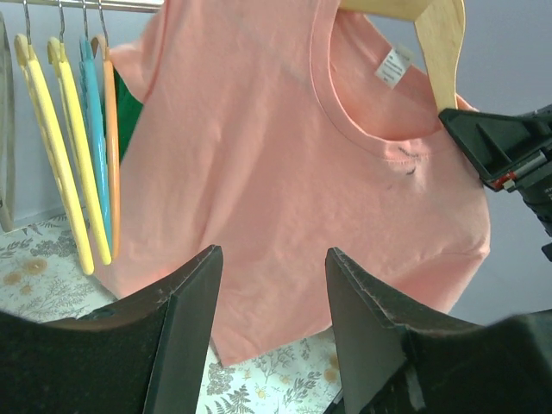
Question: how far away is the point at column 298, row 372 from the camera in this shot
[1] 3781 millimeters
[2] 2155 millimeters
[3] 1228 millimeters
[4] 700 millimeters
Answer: 4

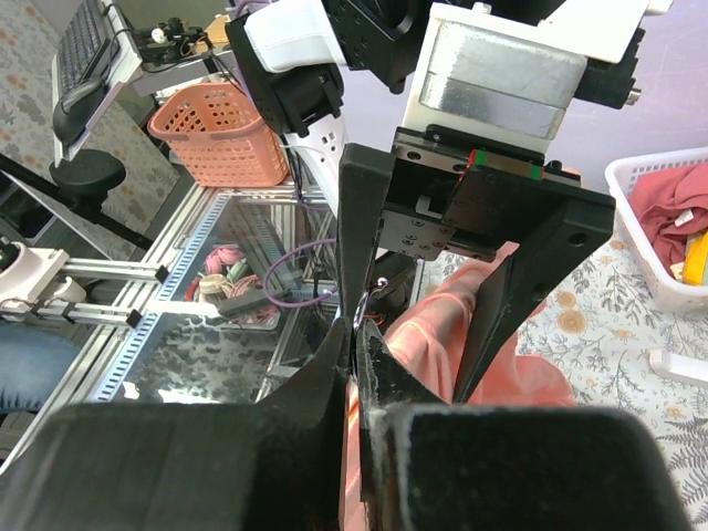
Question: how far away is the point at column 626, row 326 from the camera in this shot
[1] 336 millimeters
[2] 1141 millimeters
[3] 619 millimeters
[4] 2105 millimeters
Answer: 3

